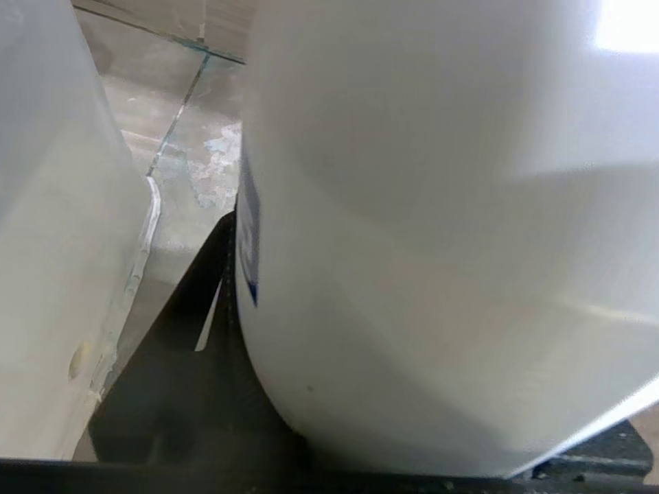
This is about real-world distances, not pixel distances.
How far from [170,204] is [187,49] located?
0.180m

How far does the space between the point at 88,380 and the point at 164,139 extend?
19.6cm

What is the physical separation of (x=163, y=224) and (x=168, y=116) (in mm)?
110

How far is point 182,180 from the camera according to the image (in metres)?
0.325

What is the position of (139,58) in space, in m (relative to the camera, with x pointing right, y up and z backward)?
(-0.170, 0.168, -0.383)

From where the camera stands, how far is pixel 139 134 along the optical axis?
1.114 feet

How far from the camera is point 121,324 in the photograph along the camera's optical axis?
25.0 cm

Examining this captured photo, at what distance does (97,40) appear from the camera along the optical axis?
388 mm

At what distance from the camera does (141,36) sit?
1.317ft

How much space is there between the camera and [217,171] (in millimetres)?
339

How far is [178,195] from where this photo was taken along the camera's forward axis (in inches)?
12.45

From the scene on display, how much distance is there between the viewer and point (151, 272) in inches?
10.87

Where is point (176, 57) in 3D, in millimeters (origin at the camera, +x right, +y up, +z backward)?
(-140, 173, -393)

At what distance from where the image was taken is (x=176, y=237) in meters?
0.296

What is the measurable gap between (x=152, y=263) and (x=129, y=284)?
0.072ft

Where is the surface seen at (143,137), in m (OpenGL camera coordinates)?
(-0.147, 0.086, -0.339)
